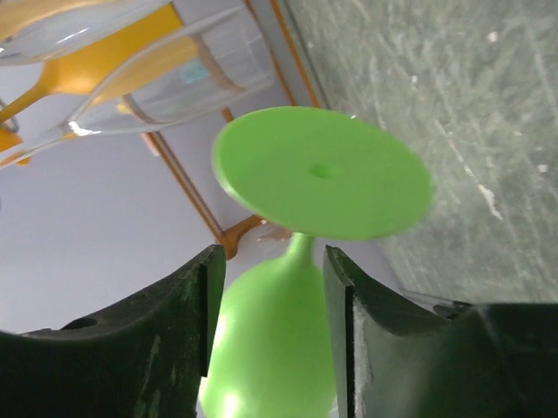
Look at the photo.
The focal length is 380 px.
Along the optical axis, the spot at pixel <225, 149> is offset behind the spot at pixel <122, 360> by 66 millimetres.
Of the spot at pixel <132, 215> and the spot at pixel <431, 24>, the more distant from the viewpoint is the spot at pixel <132, 215>.
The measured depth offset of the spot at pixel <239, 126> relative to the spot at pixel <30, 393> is 93 millimetres.
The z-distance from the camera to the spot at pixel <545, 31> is 198 millimetres.
